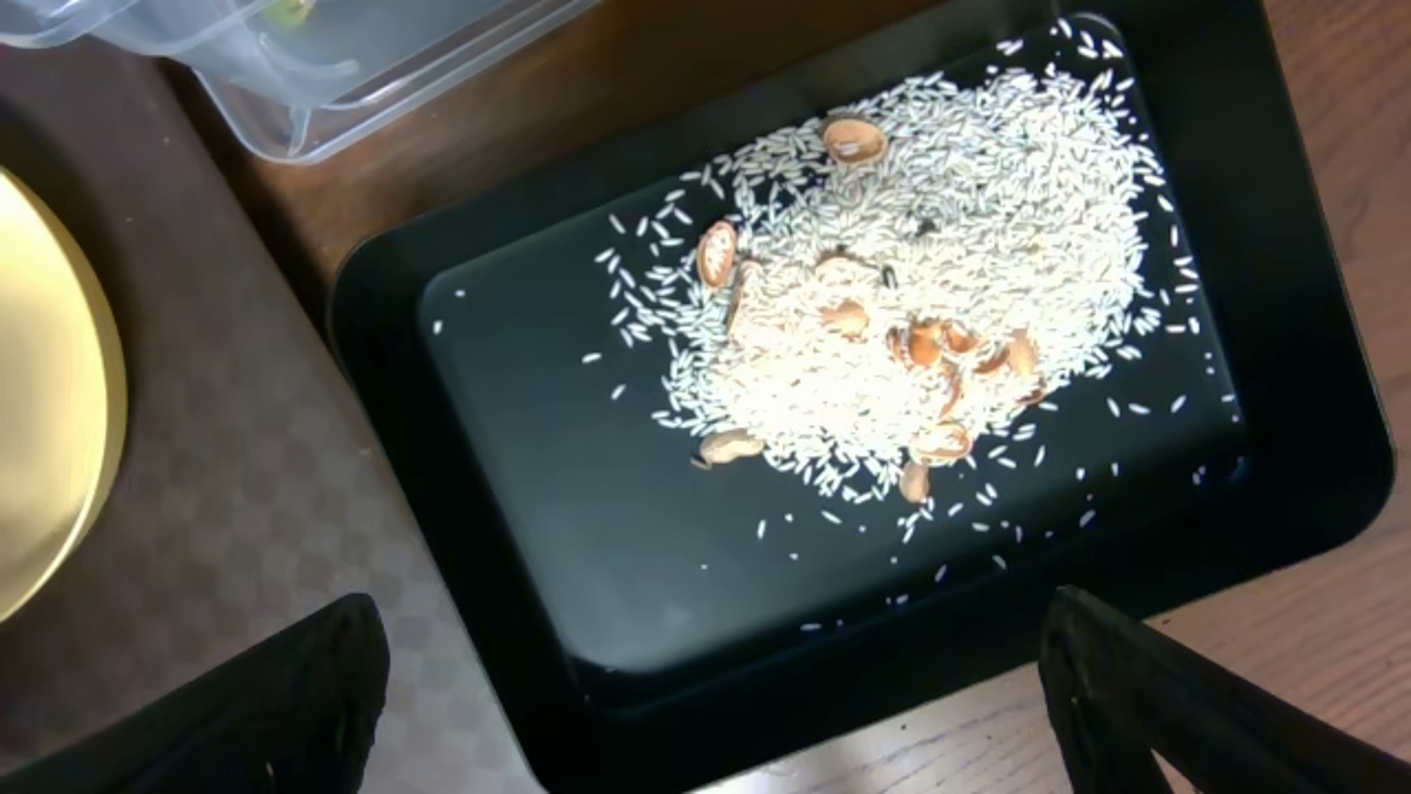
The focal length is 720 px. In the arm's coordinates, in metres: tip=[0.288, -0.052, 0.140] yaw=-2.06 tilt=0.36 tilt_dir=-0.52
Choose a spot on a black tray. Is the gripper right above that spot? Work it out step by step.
Black tray: pixel (552, 596)
Spot straight below the gripper: (695, 468)
Error right in the image: about -0.049 m
Error up in the image: about -0.046 m
Image right, in the arm's axes = (cos(yaw), sin(yaw)) = (cos(-2.06), sin(-2.06)) = (-0.470, -0.883)
Image up, in the arm's axes = (-sin(yaw), cos(yaw)) = (0.883, -0.470)
Move = error right * image right + error up * image up = -0.049 * (-0.470, -0.883) + (-0.046) * (0.883, -0.470) = (-0.018, 0.065) m
Target = tip + move = (0.288, -0.052) + (-0.018, 0.065) = (0.270, 0.013) m
Length of the move = sqrt((-0.018)^2 + 0.065^2) = 0.067 m
Lined up (within 0.02 m)? 0.067 >= 0.02, so no
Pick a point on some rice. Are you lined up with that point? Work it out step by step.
Rice: pixel (927, 287)
Spot straight below the gripper: (695, 468)
Error right in the image: about 0.075 m
Error up in the image: about 0.061 m
Image right, in the arm's axes = (cos(yaw), sin(yaw)) = (cos(-2.06), sin(-2.06)) = (-0.470, -0.883)
Image up, in the arm's axes = (-sin(yaw), cos(yaw)) = (0.883, -0.470)
Move = error right * image right + error up * image up = 0.075 * (-0.470, -0.883) + 0.061 * (0.883, -0.470) = (0.019, -0.095) m
Target = tip + move = (0.288, -0.052) + (0.019, -0.095) = (0.307, -0.147) m
Length of the move = sqrt(0.019^2 + (-0.095)^2) = 0.097 m
Lined up (within 0.02 m)? 0.097 >= 0.02, so no
